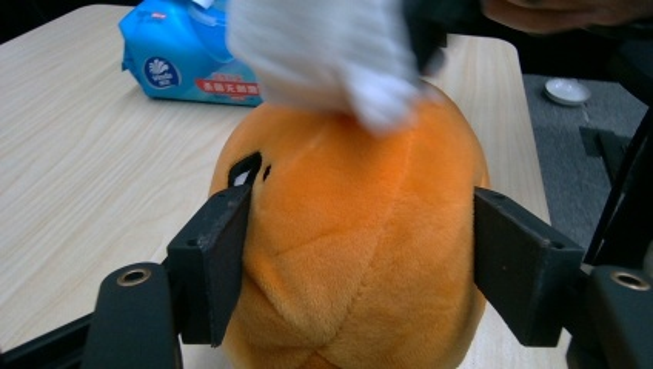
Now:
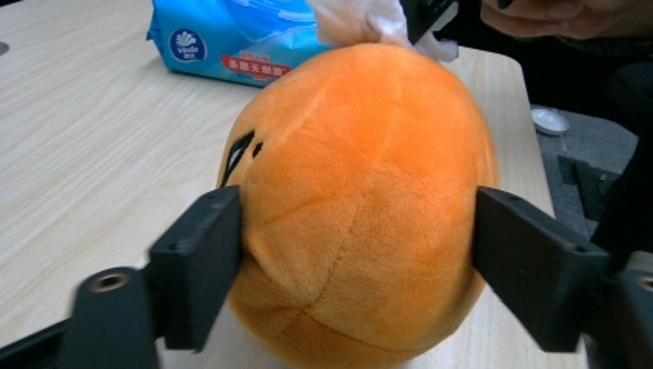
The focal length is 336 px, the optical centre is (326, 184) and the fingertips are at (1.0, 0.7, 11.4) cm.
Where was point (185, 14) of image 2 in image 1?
[154, 42]
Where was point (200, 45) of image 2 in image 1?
[173, 71]
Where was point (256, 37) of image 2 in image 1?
[225, 58]
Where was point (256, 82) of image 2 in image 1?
[234, 101]
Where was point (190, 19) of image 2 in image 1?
[159, 46]
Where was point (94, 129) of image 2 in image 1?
[77, 168]
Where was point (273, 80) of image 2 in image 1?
[254, 99]
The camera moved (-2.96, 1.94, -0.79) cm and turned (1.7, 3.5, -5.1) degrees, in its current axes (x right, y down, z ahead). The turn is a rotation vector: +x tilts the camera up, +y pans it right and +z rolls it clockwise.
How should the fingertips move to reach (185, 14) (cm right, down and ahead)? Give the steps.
In image 1: (154, 42)
Lens distortion: small
Corrected for the turn = (154, 42) rotated by (-1.7, -3.5, 5.1) degrees = (143, 33)
Disparity in x = 143 - 185 = -42 px
Pixels from centre = 143 - 326 = -183 px
Depth = (focal length × move right - pixels from centre × move ahead) / disparity = (336 × (-2.96) - (-183) × (-0.79)) / (-42) = (-994.56 - 144.57) / (-42) = -1139.13 / (-42) = 27.1 cm
Right of the camera ≈ -11.5 cm
Down from the camera ≈ -13.9 cm
From the fingertips = (right, down, depth) - fingertips = (-11.5, -13.9, 27.1) - (1.0, 0.7, 11.4) = (-12.5, -14.6, 15.7) cm
Is that point where the fingertips would close? no
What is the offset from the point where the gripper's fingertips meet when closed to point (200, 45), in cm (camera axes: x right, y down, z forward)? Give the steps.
In image 1: (173, 71)
Lens distortion: small
Corrected for the turn = (173, 71) rotated by (-1.7, -3.5, 5.1) degrees = (160, 65)
Disparity in x = 160 - 200 = -40 px
Pixels from centre = 160 - 326 = -166 px
Depth = (focal length × move right - pixels from centre × move ahead) / disparity = (336 × (-2.96) - (-166) × (-0.79)) / (-40) = (-994.56 - 131.14) / (-40) = -1125.7 / (-40) = 28.1 cm
Right of the camera = (x - centre x) × depth / focal length = (200 - 326) × 28.1 / 336 = -10.5 cm
Down from the camera = (y - centre y) × depth / focal length = (45 - 184) × 28.1 / 336 = -11.6 cm
From the fingertips = (right, down, depth) - fingertips = (-10.5, -11.6, 28.1) - (1.0, 0.7, 11.4) = (-11.5, -12.3, 16.7) cm
Is that point where the fingertips would close? no
